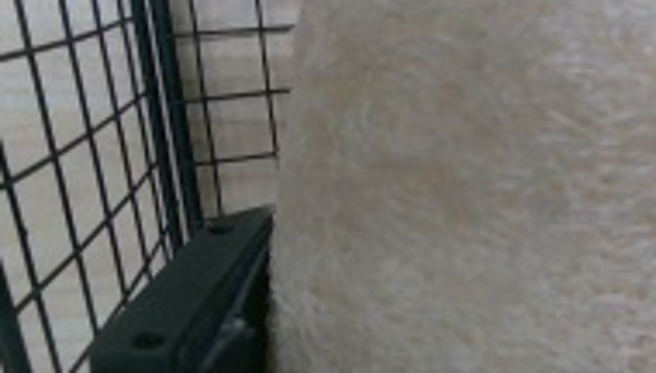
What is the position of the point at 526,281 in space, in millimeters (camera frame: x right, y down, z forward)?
(18, 9, 66)

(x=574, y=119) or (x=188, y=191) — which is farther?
(x=188, y=191)

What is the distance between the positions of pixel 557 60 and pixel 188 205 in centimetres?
11.5

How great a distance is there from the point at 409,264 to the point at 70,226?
0.05 m

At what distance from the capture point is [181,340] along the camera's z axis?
0.231 feet

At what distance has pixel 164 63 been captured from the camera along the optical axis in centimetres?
15.8

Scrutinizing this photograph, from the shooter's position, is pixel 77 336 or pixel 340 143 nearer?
pixel 340 143

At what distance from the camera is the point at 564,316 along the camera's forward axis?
6.5 cm

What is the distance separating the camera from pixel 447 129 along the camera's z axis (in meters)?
0.07

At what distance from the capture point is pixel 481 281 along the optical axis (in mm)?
67

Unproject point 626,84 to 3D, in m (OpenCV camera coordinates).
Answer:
(0.026, -0.009, 0.062)

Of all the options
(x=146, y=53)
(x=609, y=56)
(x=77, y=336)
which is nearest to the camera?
(x=609, y=56)

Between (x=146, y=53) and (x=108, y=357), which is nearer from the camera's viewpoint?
(x=108, y=357)

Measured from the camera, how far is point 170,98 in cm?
16.0

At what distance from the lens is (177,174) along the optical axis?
6.47 inches

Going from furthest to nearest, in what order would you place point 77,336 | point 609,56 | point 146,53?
1. point 77,336
2. point 146,53
3. point 609,56

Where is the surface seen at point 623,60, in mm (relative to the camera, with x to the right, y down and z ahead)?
(25, -11, 61)

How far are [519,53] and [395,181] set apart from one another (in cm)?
1.6

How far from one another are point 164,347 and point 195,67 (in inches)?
3.98

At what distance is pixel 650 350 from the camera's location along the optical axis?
64mm

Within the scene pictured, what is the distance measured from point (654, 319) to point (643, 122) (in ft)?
0.06

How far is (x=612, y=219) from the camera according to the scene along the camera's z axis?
6.4cm

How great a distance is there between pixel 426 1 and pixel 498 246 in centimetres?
2.3
